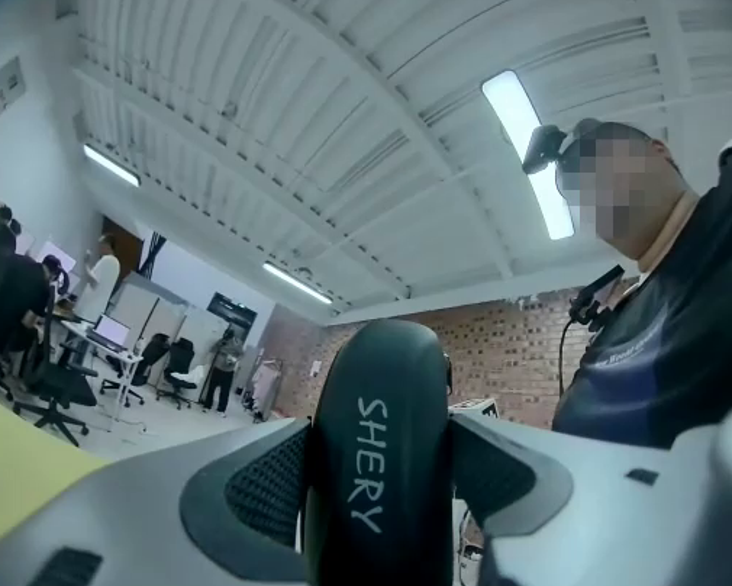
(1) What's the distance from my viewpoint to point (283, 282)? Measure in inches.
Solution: 156.0 inches
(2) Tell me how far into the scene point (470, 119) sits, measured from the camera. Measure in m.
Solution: 1.193 meters
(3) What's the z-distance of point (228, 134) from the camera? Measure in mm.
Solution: 1719 millimeters
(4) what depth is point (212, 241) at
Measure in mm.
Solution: 3269 millimeters
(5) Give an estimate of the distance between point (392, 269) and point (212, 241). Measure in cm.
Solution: 300.8 centimeters
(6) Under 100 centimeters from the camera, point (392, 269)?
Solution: no
